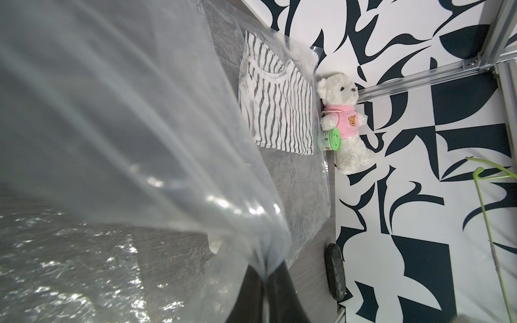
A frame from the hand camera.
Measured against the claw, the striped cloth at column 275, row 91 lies right.
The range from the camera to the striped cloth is 41.5 cm.
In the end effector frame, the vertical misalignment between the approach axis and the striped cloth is 2.9 cm up.
